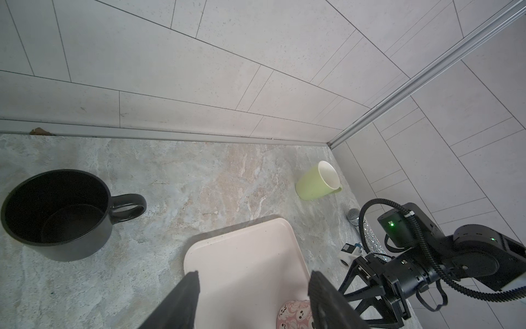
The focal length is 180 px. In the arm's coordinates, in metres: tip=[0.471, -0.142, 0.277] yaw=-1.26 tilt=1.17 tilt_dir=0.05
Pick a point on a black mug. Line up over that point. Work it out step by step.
Black mug: pixel (59, 214)
Where the gripper would land: (165, 302)
Error right in the picture ≈ -0.166 m
Error up in the picture ≈ 0.092 m
Picture right, in the arm's axes = (cos(yaw), sin(yaw)) = (cos(-1.26), sin(-1.26)) = (0.306, -0.952)
Picture up, in the arm's axes = (-sin(yaw), cos(yaw)) = (0.952, 0.306)
Move = error right * picture right + error up * picture up = -0.166 * (0.306, -0.952) + 0.092 * (0.952, 0.306) = (0.037, 0.186) m
New position = tip + move = (0.471, -0.142) + (0.037, 0.186) = (0.508, 0.044) m
Distance to move = sqrt(0.037^2 + 0.186^2) = 0.190 m
Lined up to begin with (within 0.02 m)? 0.190 >= 0.02, so no
